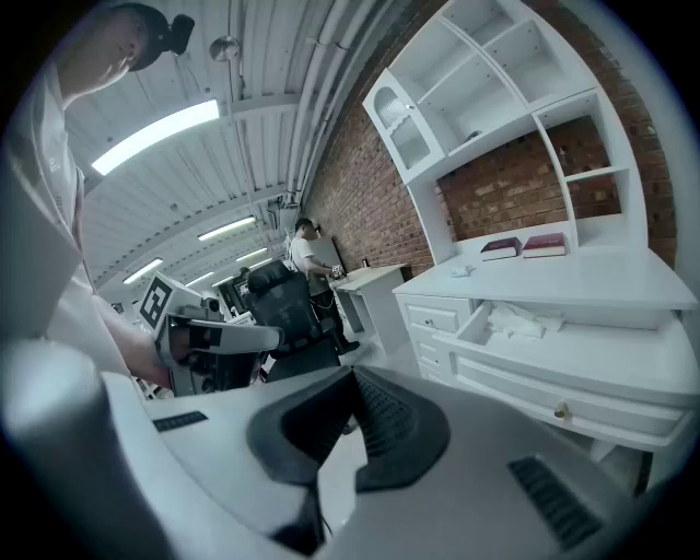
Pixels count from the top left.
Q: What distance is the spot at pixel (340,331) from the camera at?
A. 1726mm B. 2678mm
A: A
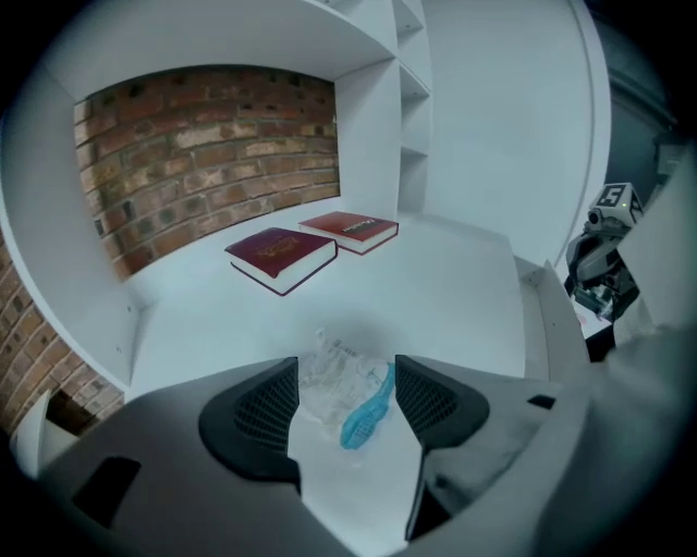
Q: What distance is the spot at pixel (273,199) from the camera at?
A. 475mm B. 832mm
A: A
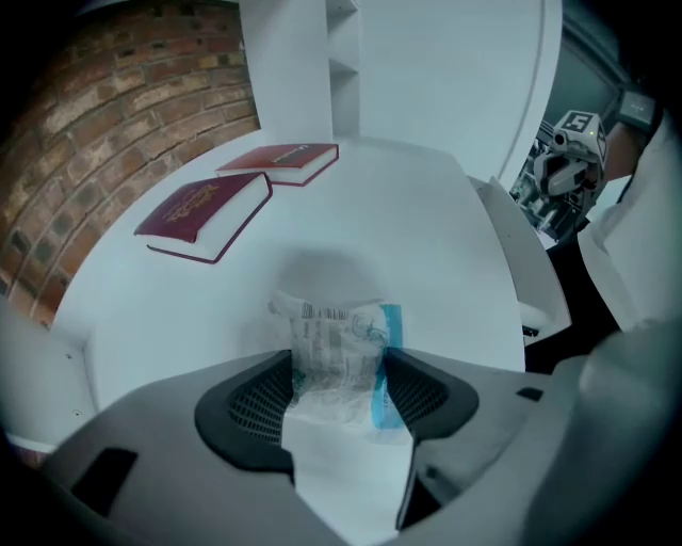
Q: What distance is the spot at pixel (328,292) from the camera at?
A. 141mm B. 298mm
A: A
